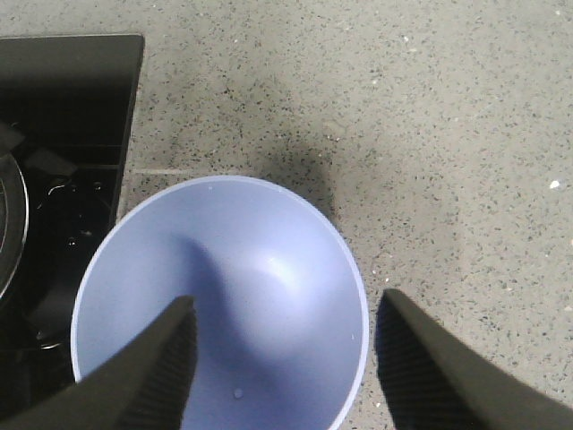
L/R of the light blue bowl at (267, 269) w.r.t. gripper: Left
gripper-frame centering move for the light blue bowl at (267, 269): Left by 1.3 centimetres; down by 6.7 centimetres
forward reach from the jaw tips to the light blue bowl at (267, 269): 15.2 centimetres
